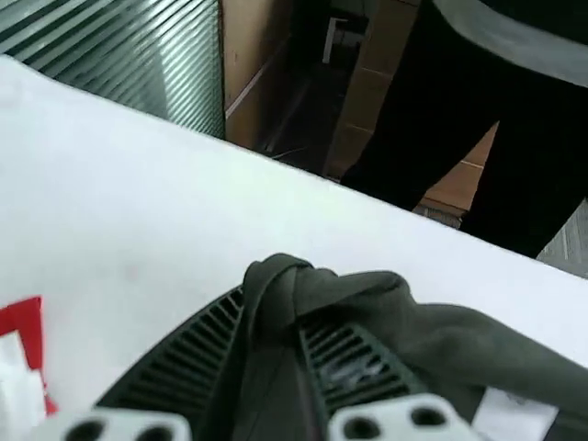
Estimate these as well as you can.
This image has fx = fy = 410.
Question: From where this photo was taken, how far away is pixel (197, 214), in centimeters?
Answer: 37.5 cm.

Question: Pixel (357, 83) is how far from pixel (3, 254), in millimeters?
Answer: 1048 mm.

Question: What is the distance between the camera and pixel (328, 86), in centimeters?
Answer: 190.1 cm.

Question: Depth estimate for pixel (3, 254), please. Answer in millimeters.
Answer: 323 mm.

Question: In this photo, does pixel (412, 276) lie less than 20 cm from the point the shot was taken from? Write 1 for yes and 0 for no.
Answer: 0

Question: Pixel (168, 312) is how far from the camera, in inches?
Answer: 12.5 in.

